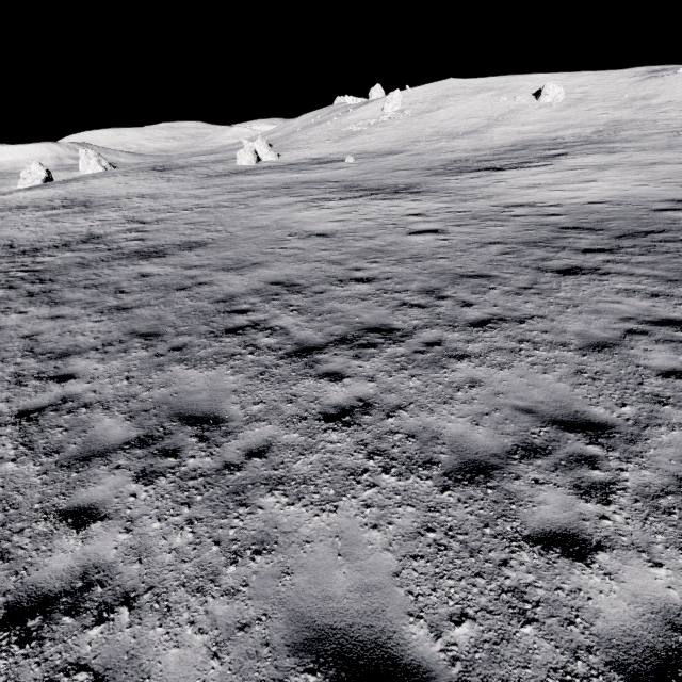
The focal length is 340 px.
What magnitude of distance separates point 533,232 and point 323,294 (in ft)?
29.1

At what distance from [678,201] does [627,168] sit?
8835 millimetres

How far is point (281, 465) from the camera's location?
4.84m

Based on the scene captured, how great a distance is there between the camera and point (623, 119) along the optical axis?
126 feet

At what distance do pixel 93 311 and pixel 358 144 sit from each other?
48.7 metres

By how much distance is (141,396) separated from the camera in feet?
21.3

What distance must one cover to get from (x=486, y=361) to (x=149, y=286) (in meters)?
11.0

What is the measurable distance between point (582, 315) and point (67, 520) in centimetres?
982

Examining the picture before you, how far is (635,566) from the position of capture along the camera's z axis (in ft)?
11.1

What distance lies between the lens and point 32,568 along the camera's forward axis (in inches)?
154

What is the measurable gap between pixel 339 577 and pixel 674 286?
10.2 meters

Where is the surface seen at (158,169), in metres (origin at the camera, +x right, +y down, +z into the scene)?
(-26.06, -24.39, 48.62)

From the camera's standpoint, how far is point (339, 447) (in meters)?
5.02

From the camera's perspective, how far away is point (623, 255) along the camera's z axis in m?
10.3

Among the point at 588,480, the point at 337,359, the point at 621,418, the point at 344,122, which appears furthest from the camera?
the point at 344,122

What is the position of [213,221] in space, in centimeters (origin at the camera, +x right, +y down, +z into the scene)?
(-757, -712, 2027)

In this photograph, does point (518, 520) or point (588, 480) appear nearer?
point (518, 520)

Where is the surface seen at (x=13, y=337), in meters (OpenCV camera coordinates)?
(-8.90, -0.10, 9.27)

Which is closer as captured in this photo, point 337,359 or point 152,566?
point 152,566

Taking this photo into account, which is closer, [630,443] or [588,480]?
[588,480]

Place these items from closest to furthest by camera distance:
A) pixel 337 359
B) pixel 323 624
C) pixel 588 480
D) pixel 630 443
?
1. pixel 323 624
2. pixel 588 480
3. pixel 630 443
4. pixel 337 359

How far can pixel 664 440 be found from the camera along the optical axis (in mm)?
4605

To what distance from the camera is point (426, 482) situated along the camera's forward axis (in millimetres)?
4398
